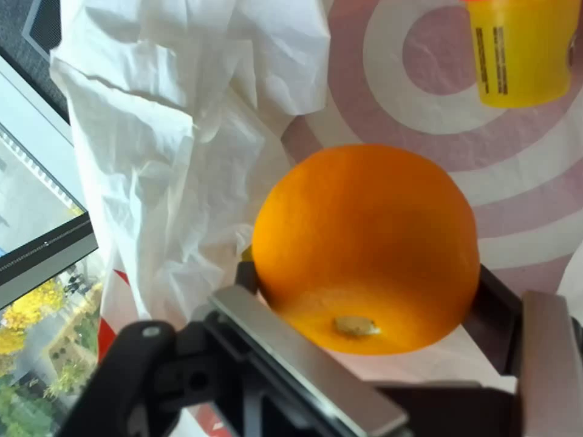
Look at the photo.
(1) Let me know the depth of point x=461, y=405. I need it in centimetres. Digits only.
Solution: 8.9
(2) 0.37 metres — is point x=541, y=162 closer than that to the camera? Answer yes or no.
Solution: yes
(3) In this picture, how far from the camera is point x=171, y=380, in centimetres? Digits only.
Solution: 10.5
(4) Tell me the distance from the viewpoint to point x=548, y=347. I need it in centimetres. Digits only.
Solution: 10.2
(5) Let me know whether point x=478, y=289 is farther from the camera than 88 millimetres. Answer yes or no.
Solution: yes
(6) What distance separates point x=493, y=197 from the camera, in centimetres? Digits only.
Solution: 25.9
